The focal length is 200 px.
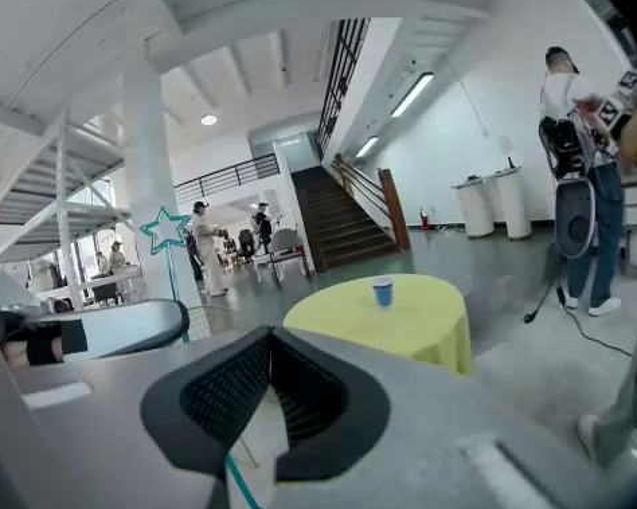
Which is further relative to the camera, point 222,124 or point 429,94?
point 222,124

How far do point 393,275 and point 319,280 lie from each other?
6.429 feet

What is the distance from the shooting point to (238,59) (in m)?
4.02

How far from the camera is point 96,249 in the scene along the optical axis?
13.551 ft

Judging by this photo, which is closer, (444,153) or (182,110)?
(444,153)

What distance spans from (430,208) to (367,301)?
4.03m

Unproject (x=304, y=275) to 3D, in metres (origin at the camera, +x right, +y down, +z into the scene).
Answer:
(-0.216, 0.341, 3.210)

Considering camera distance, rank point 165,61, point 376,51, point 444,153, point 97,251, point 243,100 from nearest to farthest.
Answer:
point 165,61, point 376,51, point 444,153, point 97,251, point 243,100

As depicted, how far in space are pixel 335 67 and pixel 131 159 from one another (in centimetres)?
406.0

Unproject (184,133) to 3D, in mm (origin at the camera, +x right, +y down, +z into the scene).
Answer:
(-5066, -4687, 5891)

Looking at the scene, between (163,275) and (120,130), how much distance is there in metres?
6.89

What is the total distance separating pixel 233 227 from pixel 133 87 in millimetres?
6303

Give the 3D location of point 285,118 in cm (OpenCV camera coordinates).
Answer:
(-105.9, -504.4, 648.1)

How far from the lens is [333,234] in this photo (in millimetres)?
3710

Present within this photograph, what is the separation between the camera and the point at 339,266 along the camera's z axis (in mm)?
3258

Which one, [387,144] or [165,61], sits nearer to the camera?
[165,61]

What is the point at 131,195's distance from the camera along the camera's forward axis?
86.1 cm

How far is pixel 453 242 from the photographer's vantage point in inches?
106.35

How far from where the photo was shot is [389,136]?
431.0 centimetres

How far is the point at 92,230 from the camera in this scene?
37.44 inches

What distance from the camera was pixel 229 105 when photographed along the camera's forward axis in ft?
19.38

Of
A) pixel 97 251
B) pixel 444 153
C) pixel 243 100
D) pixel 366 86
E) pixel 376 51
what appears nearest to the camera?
pixel 376 51

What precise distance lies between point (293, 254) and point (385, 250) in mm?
1453
